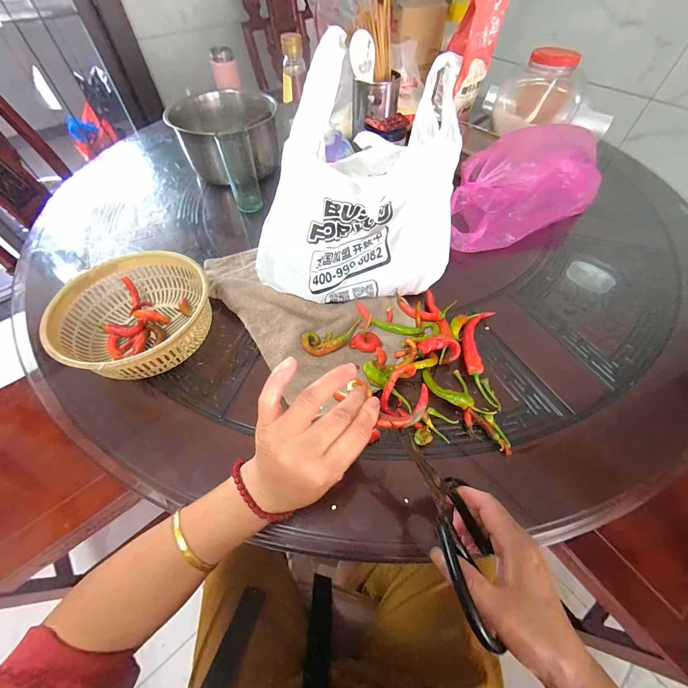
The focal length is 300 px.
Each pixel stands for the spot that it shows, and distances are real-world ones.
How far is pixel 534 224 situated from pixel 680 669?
764mm

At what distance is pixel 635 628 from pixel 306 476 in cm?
74.5

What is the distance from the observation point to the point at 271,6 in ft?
4.497

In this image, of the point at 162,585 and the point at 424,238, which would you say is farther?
the point at 424,238

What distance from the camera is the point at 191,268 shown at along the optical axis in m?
0.450

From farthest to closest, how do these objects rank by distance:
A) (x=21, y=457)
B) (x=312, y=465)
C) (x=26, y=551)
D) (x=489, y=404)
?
(x=21, y=457) > (x=26, y=551) > (x=489, y=404) > (x=312, y=465)

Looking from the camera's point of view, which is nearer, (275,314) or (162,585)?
(162,585)

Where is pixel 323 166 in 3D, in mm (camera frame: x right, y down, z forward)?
(-23, -199, 340)

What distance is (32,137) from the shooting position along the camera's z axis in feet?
3.633

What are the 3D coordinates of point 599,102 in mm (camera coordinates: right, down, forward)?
(785, -740, 933)

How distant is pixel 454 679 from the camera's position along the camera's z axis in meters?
0.368

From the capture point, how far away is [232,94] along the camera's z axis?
2.178ft

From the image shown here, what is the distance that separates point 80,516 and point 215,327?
52.4cm

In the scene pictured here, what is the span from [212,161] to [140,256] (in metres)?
0.304

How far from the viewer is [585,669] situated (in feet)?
0.662

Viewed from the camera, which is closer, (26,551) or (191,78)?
(26,551)

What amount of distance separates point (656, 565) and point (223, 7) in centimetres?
252.5

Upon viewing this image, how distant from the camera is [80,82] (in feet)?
5.081

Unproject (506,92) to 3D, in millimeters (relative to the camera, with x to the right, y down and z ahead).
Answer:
(409, -634, 766)

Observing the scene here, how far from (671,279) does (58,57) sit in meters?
2.415

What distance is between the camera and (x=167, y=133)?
2.729 ft

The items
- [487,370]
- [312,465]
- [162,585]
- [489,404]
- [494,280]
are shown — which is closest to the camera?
[312,465]

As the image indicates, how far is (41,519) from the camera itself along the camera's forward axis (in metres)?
0.618
